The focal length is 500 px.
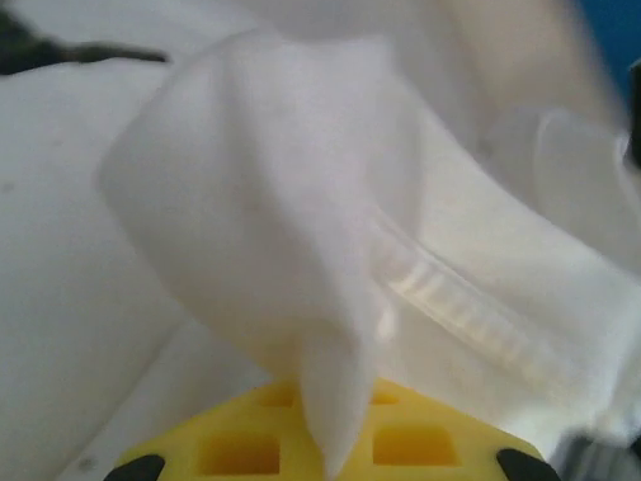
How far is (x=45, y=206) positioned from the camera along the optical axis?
0.250 m

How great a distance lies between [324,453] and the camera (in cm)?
6.8

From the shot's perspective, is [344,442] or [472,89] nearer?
[344,442]

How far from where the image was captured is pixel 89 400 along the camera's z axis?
0.777 feet

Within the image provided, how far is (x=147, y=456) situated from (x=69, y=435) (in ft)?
0.640

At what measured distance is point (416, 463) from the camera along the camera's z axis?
75 millimetres

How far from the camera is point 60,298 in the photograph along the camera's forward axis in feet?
0.792

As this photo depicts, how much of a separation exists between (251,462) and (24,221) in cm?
21.7

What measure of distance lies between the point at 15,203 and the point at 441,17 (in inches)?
23.27

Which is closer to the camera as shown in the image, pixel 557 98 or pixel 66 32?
pixel 66 32

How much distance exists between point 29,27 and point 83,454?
0.226 m

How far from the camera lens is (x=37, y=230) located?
24.4 cm

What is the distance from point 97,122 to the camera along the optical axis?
28.2 cm

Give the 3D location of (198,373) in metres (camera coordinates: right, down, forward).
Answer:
(-0.067, 0.073, 0.277)

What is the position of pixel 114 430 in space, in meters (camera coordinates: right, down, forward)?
(-0.097, 0.090, 0.240)

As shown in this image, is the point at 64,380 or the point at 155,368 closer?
the point at 64,380

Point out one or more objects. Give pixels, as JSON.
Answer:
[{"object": "thin white wrinkled fabric t-shirt", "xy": [297, 189]}]

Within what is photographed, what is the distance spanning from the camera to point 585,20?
22.25 inches
